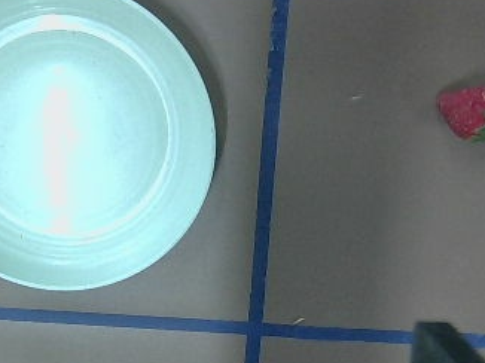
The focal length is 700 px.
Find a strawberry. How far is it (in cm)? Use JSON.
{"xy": [470, 110], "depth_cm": 40.6}
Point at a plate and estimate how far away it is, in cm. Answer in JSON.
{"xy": [57, 118], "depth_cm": 44.5}
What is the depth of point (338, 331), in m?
0.48
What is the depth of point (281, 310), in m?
0.47
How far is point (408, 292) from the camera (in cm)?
46.5
